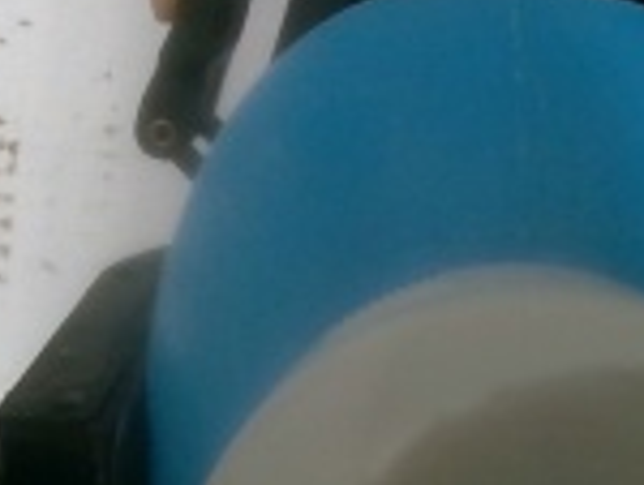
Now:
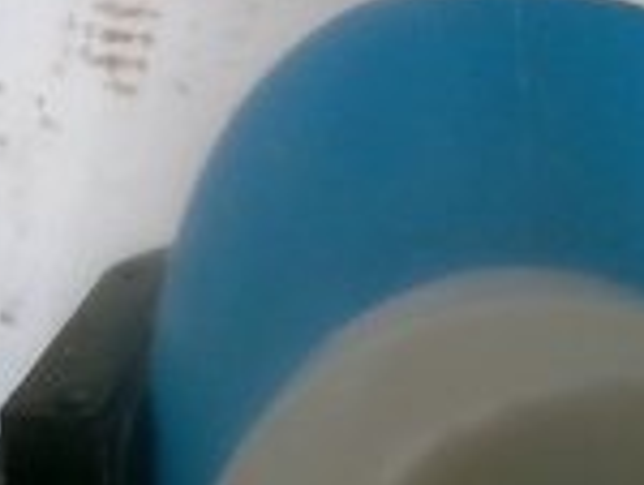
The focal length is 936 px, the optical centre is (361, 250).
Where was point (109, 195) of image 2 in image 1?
out of view
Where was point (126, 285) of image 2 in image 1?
on the gripper
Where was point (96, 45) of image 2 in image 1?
out of view
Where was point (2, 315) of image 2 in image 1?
out of view
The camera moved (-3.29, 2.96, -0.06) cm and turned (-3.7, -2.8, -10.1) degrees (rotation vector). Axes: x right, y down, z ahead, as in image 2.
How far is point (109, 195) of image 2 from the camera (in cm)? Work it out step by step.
Same point in image 1: out of view, so can't triangulate
Estimated depth ≈ 41.0 cm
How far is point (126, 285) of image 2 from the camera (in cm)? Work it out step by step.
Same point in image 1: it moves with the camera, so can't triangulate
Estimated depth ≈ 10.3 cm
